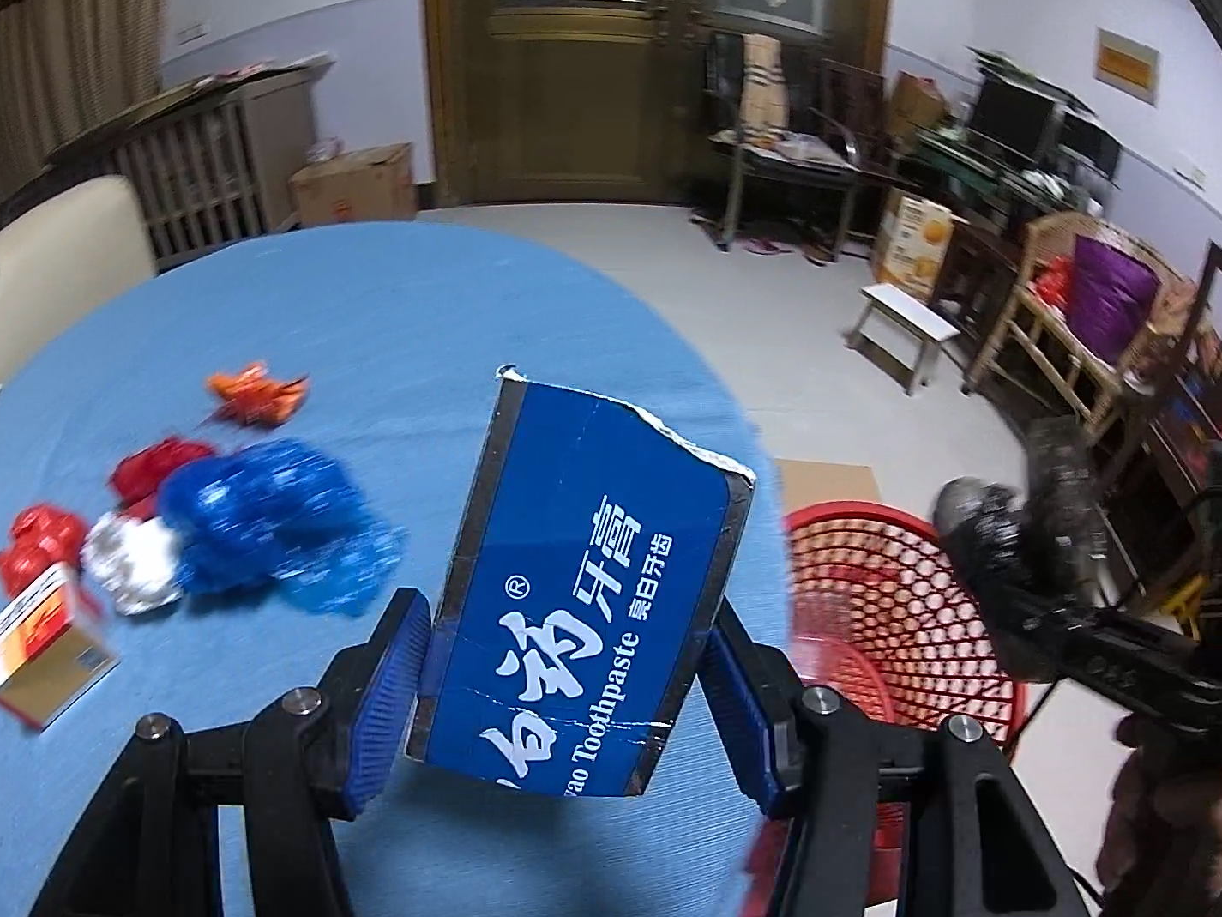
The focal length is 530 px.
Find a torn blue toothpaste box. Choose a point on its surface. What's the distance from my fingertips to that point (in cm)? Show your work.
Where the fingertips would meet: at (552, 600), depth ≈ 13.1 cm
Torn blue toothpaste box: at (598, 562), depth ≈ 10.0 cm
Forward = object depth - fingertip depth = 10.0 - 13.1 = -3.1 cm
Right of the fingertips ≈ 0.9 cm
Down from the fingertips ≈ -1.6 cm
Total distance = sqrt(forward^2 + right^2 + down^2) = sqrt((-3.1)^2 + 0.9^2 + (-1.6)^2) = 3.6 cm
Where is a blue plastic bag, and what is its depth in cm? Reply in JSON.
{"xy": [273, 527], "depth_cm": 21.5}
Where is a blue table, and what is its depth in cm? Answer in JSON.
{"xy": [401, 322], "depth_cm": 41.3}
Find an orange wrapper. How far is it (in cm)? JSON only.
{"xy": [255, 395], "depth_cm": 31.0}
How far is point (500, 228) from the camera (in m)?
2.15
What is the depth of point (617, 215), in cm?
227.5
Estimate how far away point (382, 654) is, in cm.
9.0
